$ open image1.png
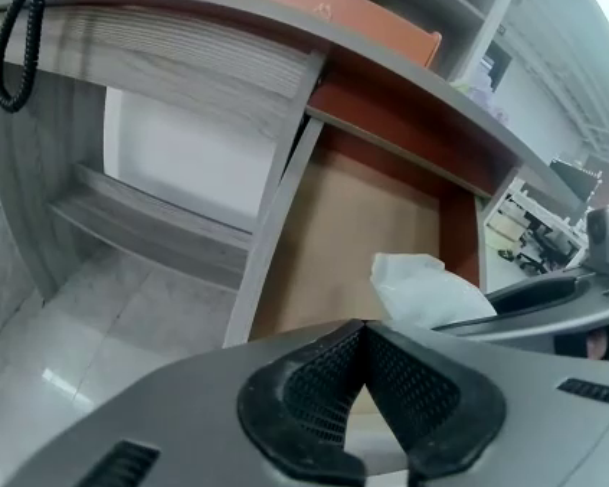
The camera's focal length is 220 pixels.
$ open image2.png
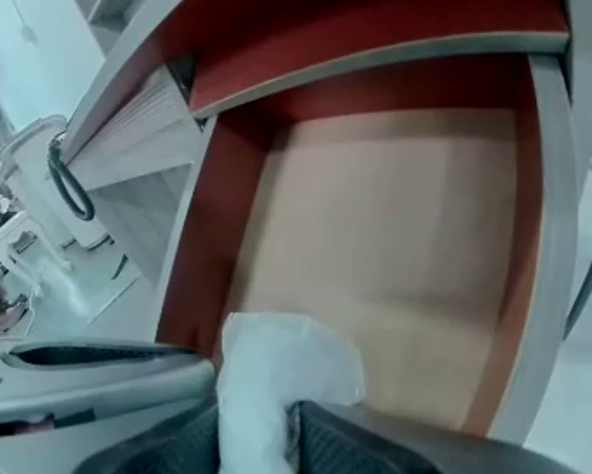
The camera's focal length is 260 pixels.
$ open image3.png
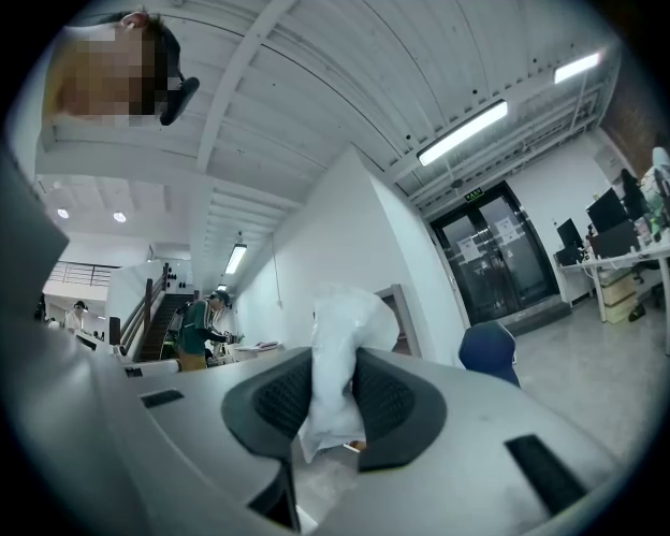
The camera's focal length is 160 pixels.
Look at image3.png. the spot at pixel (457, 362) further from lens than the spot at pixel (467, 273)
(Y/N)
N
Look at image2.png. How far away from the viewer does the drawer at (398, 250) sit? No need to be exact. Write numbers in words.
fourteen centimetres
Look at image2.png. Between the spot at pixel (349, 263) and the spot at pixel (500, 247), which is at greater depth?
the spot at pixel (349, 263)
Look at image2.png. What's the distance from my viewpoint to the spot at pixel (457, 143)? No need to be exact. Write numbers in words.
fourteen centimetres
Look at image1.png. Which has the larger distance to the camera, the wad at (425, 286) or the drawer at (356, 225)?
the drawer
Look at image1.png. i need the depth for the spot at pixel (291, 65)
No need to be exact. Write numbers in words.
thirteen centimetres
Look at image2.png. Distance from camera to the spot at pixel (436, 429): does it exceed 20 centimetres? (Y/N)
N
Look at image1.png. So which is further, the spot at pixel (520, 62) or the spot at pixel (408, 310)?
the spot at pixel (520, 62)
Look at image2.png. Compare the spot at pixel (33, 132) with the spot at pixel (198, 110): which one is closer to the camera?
the spot at pixel (198, 110)
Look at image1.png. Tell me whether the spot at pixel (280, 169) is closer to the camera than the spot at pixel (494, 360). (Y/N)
N
